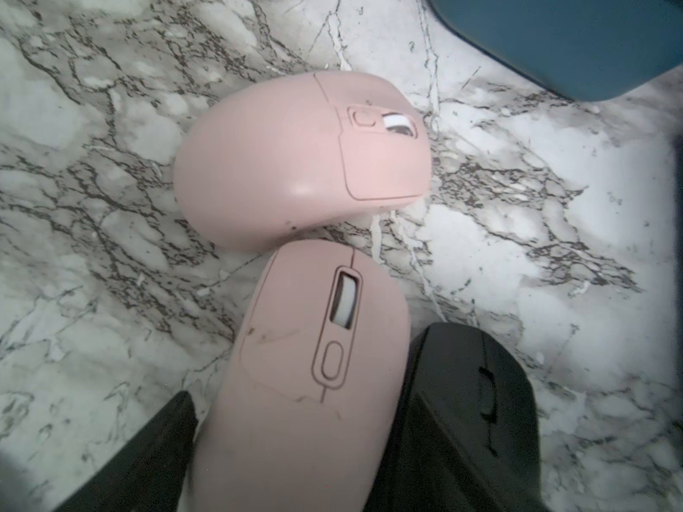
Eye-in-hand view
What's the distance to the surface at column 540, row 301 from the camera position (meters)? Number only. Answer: 0.154
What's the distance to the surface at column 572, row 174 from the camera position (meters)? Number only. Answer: 0.179
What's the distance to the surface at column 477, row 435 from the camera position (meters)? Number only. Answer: 0.098
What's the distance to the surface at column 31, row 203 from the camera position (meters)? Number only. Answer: 0.101
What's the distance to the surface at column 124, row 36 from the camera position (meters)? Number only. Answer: 0.125
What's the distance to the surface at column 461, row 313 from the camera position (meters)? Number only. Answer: 0.140
